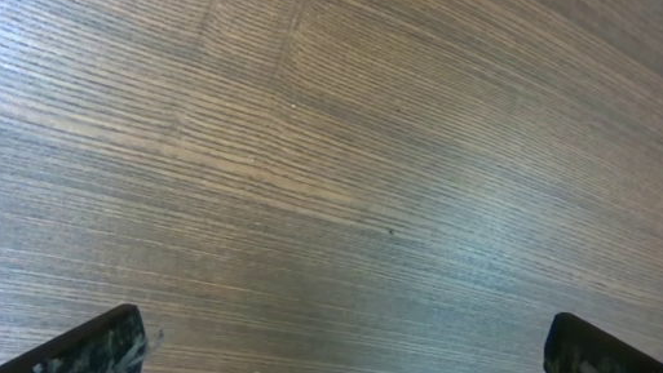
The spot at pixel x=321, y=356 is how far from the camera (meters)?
The camera is 0.234 m from the spot at pixel x=321, y=356.
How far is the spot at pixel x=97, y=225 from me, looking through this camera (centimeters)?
About 19.2 cm.
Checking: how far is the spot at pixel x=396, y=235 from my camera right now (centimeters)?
Close to 23.4 cm.
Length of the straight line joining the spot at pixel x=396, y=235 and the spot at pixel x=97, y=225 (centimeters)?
About 14.7 cm, straight-line.
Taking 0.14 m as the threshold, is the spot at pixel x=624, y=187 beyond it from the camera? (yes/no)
Yes
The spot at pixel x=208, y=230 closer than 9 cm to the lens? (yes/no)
No
